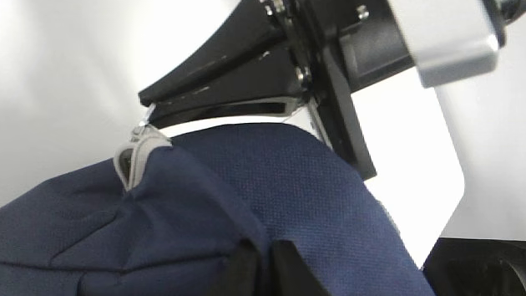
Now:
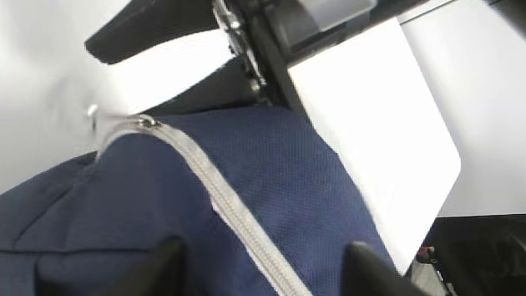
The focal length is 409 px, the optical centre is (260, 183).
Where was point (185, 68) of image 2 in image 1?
hidden
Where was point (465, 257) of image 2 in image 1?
[455, 277]
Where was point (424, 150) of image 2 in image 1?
[434, 170]
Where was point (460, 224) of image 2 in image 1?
[454, 244]
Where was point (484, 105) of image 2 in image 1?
[495, 129]
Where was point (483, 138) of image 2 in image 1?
[490, 161]
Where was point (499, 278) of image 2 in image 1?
out of view
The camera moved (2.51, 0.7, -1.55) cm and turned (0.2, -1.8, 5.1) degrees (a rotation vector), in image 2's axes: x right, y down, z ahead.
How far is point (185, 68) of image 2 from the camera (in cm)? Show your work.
Match in image 1: hidden, so can't triangulate
Depth by eye ≈ 37.3 cm
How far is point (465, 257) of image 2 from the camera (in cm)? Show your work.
Match in image 1: (455, 277)
Lens distortion: small
With the camera's turn undone = (455, 277) rotated by (-0.2, 1.8, -5.1) degrees = (479, 261)
Disparity in x = 479 - 465 = 14 px
Pixels from centre = 479 - 260 = 219 px
Depth = (focal length · move right - pixels from centre · move ahead) / disparity = (409 · 2.51 - 219 · (-1.55)) / 14 = (1026.59 - (-339.45)) / 14 = 1366.04 / 14 = 97.6 cm
